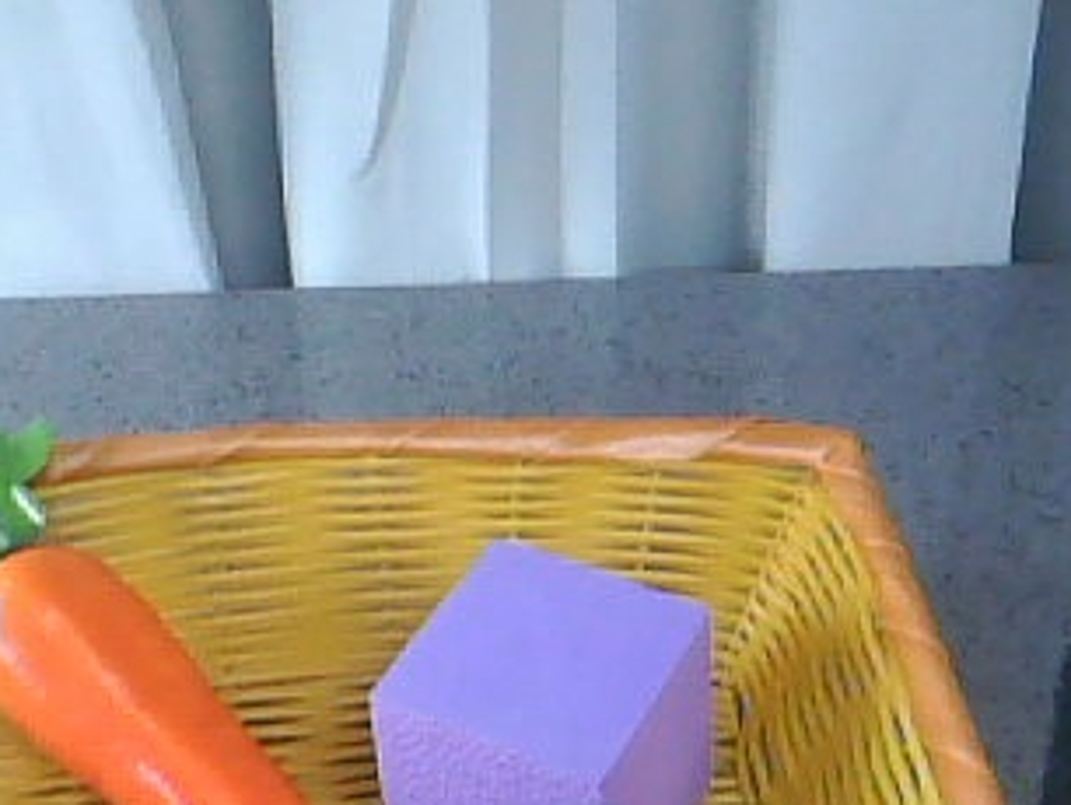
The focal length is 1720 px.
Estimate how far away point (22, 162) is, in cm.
63.3
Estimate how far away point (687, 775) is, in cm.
41.3
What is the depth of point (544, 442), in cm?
47.3
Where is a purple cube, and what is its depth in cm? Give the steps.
Pixel: (544, 712)
Opposite edges: (397, 666), (703, 804)
Size in pixels = sqrt((703 - 397)^2 + (804 - 666)^2) = 336 px
Physical size: about 8.3 cm
Depth = focal length * physical size / size in pixels = 1720 * 8.3 / 336 = 42.5 cm
